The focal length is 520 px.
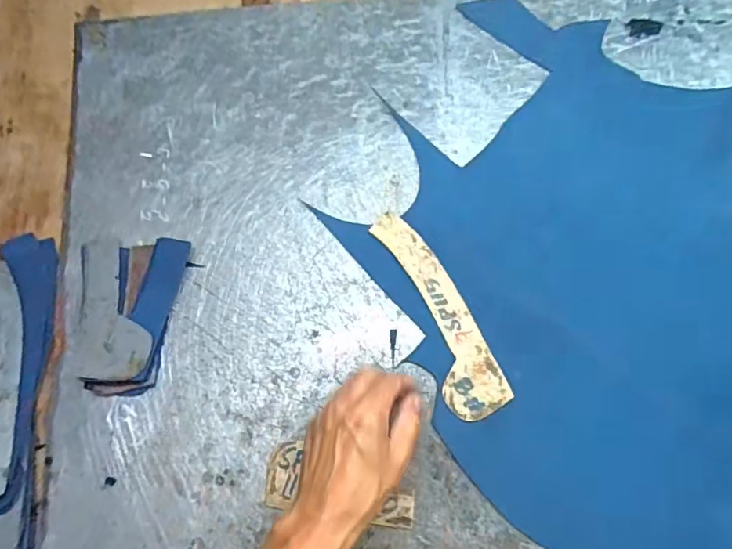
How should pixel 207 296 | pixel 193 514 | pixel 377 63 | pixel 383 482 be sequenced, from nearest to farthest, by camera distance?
pixel 383 482 < pixel 193 514 < pixel 207 296 < pixel 377 63

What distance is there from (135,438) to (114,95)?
36.1cm

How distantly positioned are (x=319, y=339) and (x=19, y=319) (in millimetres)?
278

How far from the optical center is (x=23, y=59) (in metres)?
0.583

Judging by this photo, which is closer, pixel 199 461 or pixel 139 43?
pixel 199 461

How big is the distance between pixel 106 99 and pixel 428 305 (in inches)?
16.19

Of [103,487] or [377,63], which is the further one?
[377,63]

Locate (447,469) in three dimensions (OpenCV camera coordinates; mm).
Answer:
(72, 172, 449)

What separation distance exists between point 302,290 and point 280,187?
11.2cm

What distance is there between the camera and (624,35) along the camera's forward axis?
0.560 meters

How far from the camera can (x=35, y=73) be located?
22.84 inches

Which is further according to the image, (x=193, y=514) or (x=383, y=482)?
(x=193, y=514)

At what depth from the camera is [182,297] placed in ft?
1.652

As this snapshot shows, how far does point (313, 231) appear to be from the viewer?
1.697 ft

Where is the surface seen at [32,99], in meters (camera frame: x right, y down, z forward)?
(-0.359, -0.188, 0.572)

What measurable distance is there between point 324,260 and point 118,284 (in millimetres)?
196

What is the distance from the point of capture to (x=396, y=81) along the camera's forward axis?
0.558 meters

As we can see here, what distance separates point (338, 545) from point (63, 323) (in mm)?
334

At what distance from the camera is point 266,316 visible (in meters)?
0.497

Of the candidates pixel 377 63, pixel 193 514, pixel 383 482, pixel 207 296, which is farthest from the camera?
pixel 377 63

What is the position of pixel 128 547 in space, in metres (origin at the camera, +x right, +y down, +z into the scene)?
(-0.203, 0.233, 0.446)

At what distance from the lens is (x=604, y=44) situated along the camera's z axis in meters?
0.560

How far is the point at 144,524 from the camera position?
1.482ft
